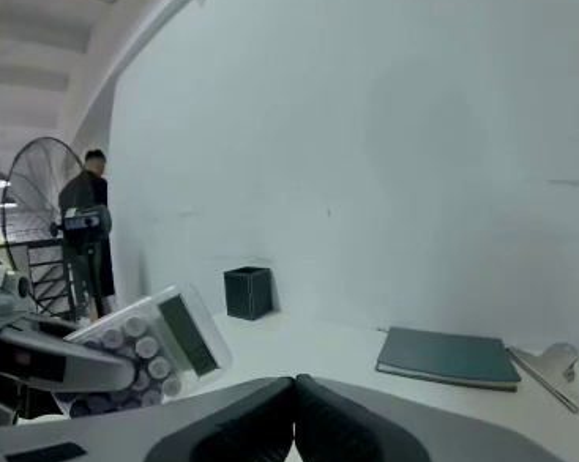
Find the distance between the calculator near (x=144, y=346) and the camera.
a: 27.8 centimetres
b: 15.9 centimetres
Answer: b
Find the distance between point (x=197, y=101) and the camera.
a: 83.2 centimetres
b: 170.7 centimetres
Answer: a
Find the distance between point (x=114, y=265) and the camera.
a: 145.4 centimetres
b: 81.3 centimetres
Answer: a
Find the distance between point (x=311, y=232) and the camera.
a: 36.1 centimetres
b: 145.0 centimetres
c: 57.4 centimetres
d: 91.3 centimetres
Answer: c
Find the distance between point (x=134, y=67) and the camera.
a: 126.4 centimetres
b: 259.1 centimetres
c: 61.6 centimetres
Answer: a
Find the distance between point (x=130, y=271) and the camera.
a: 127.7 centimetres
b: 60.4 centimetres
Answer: a
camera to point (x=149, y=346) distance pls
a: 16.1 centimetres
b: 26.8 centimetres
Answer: a
